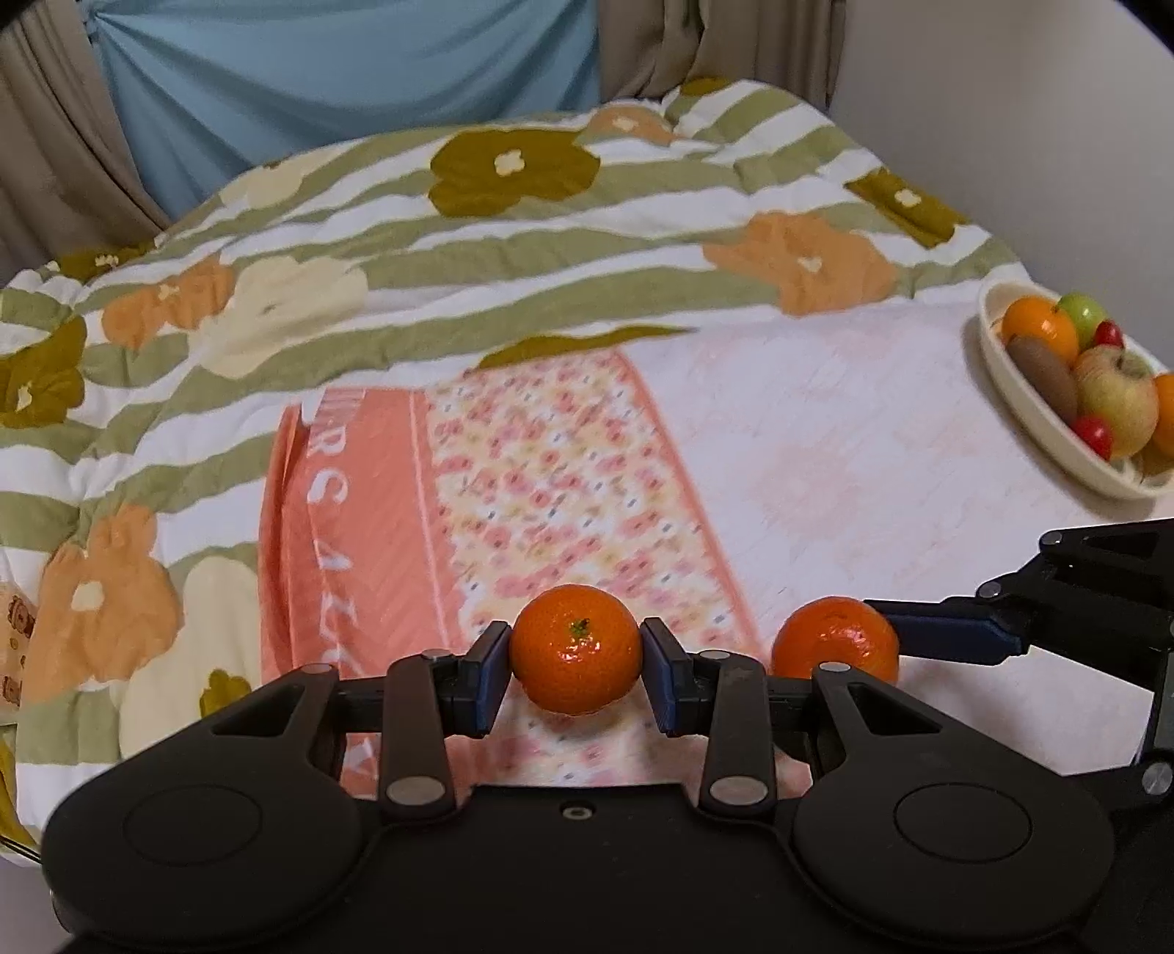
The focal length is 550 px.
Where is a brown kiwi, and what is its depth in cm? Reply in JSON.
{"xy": [1037, 362], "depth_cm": 22.1}
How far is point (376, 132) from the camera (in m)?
1.024
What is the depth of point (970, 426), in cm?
25.2
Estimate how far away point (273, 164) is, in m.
0.804
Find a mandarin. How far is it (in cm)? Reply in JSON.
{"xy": [577, 657], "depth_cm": 13.3}
